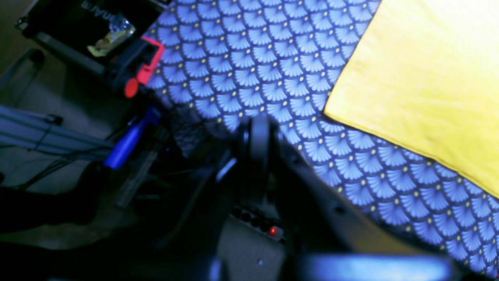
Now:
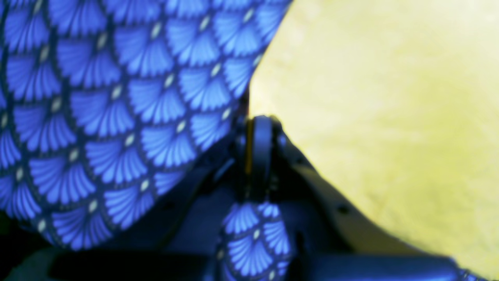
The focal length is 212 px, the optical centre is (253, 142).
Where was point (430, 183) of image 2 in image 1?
[473, 139]
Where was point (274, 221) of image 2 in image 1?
[360, 151]
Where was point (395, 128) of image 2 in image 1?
[436, 102]
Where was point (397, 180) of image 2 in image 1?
[444, 135]
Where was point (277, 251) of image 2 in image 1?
[364, 170]
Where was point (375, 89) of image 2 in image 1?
[417, 80]
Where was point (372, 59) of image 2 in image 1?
[413, 64]
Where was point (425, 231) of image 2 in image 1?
[477, 174]
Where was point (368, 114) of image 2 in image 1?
[415, 93]
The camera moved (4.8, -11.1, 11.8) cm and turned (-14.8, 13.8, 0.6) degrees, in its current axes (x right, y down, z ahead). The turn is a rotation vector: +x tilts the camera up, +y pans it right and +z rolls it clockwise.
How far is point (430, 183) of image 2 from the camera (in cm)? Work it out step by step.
Same point in image 1: (473, 139)
Lens distortion: small
With the camera's turn undone = (473, 139) rotated by (14.8, -13.8, -0.6) degrees = (392, 87)
Disparity in y = 87 - 183 = -96 px
Pixels from centre = 87 - 142 = -55 px
Depth = (focal length × move down - pixels from centre × move ahead) / disparity = (212 × (-11.1) - (-55) × 11.8) / (-96) = (-2353.2 - (-649)) / (-96) = -1704.2 / (-96) = 17.8 cm
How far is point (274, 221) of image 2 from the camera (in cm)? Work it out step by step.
Same point in image 1: (360, 151)
Lens distortion: small
With the camera's turn undone = (360, 151) rotated by (14.8, -13.8, -0.6) degrees = (303, 96)
Disparity in y = 96 - 221 = -125 px
Pixels from centre = 96 - 142 = -46 px
Depth = (focal length × move down - pixels from centre × move ahead) / disparity = (212 × (-11.1) - (-46) × 11.8) / (-125) = (-2353.2 - (-542.8)) / (-125) = -1810.4 / (-125) = 14.5 cm
